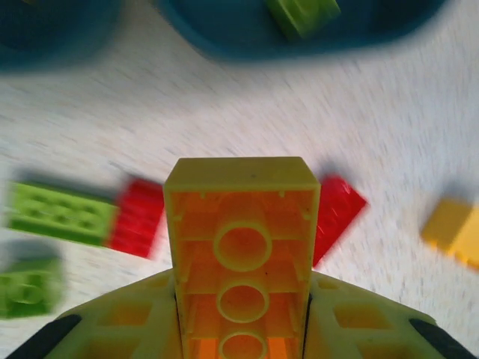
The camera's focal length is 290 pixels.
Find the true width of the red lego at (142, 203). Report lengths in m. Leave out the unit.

0.027

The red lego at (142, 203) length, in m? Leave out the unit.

0.050

